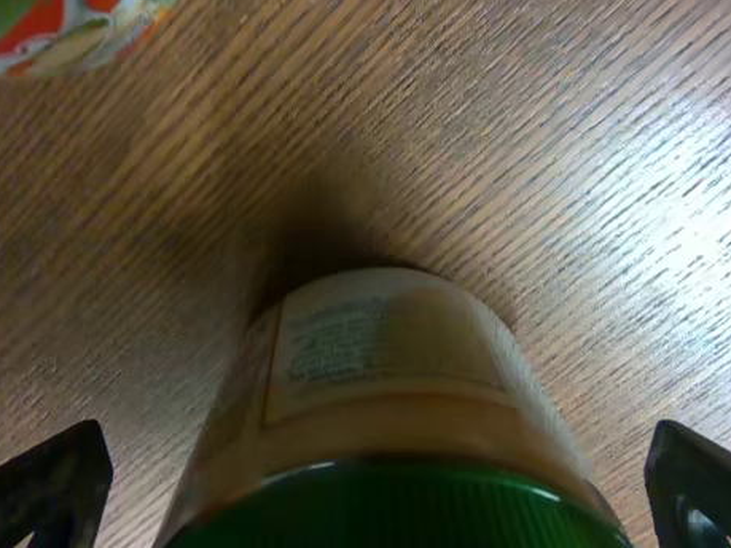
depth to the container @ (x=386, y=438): 5.9 cm
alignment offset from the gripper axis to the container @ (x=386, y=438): Right by 0.1 cm, then up by 2.8 cm
